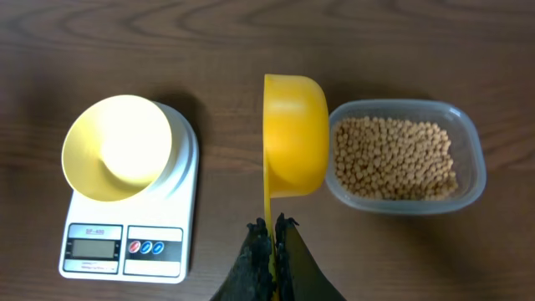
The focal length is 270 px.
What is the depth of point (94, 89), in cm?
40.7
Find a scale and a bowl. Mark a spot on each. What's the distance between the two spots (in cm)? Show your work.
Scale: pixel (125, 245), depth ≈ 31.7 cm
Bowl: pixel (415, 109), depth ≈ 30.0 cm
Offset across the image ≈ 36.5 cm
Depth offset = 31.7 − 30.0 = 1.7 cm
Total distance = √(offset across the image² + depth offset²) = √(36.5² + 1.7²) = 36.5 cm
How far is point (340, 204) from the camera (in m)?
0.339
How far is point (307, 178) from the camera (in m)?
0.108
